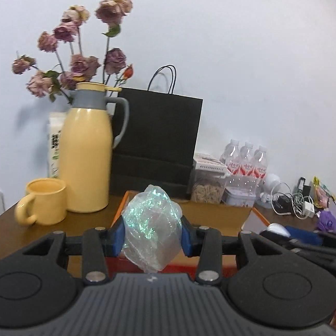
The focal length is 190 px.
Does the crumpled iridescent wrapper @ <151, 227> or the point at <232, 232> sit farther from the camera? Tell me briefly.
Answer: The point at <232, 232>, by depth.
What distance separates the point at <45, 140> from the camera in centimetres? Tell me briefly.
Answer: Somewhere near 63.9 cm.
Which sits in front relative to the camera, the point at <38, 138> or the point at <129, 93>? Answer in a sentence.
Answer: The point at <129, 93> is closer.
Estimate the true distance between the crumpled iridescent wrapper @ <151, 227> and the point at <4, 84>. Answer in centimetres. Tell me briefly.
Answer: Looks like 91.9 cm.
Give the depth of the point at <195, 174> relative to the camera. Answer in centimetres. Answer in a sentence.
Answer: That's 60.3 cm.
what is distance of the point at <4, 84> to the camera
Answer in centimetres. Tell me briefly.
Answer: Around 55.9 cm.
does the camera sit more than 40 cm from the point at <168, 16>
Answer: Yes.
